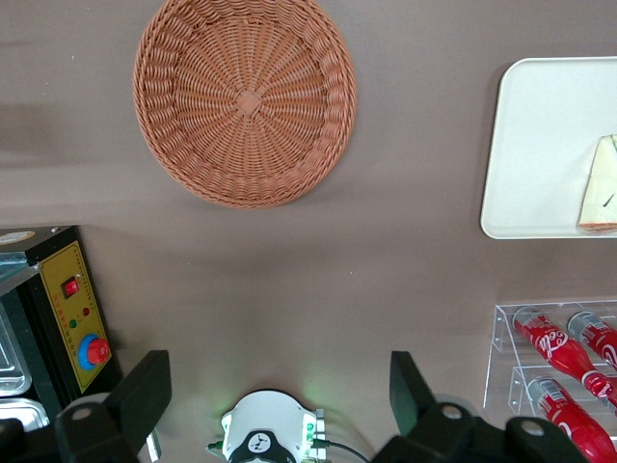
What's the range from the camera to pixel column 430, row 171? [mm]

573

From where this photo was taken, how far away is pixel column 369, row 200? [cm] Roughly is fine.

59

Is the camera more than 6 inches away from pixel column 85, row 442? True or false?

false

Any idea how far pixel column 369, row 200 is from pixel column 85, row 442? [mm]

532

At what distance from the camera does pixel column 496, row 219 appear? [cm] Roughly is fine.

60

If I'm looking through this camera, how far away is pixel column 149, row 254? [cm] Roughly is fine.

63

